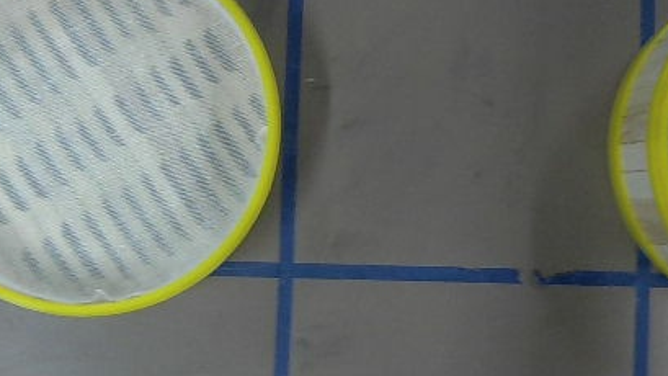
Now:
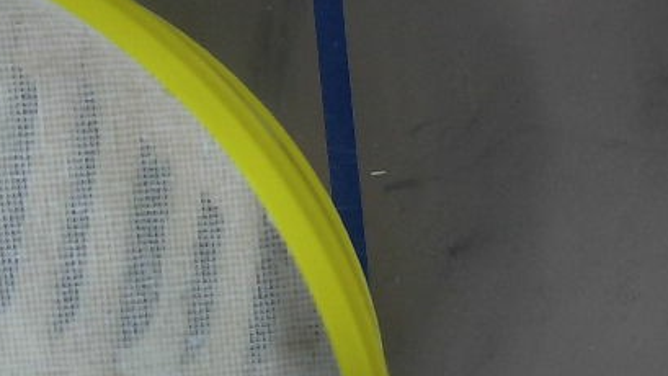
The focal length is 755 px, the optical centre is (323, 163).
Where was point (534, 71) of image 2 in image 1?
[398, 38]
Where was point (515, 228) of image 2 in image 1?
[378, 118]
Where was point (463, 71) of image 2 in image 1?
[361, 33]
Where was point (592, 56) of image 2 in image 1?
[429, 35]
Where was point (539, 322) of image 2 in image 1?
[384, 171]
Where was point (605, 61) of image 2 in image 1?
[436, 38]
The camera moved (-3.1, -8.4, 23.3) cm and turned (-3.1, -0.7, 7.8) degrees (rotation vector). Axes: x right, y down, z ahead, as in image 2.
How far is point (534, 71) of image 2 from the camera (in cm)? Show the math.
Match in image 1: (398, 38)
Lens distortion: small
Corrected for the turn = (398, 38) rotated by (3.1, 0.7, -7.8) degrees = (387, -14)
Parallax in x = 387 - 534 = -147 px
Pixels from centre = 387 - 323 = 64 px
Depth = (focal length × move right - pixels from centre × move ahead) / parallax = (755 × (-3.1) - 64 × 23.3) / (-147) = (-2340.5 - 1491.2) / (-147) = -3831.7 / (-147) = 26.1 cm
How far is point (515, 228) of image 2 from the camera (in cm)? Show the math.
Match in image 1: (378, 118)
Lens distortion: small
Corrected for the turn = (378, 118) rotated by (3.1, 0.7, -7.8) degrees = (378, 69)
Parallax in y = 69 - 228 = -159 px
Pixels from centre = 69 - 163 = -94 px
Depth = (focal length × move down - pixels from centre × move ahead) / parallax = (755 × (-8.4) - (-94) × 23.3) / (-159) = (-6342 - (-2190.2)) / (-159) = -4151.8 / (-159) = 26.1 cm
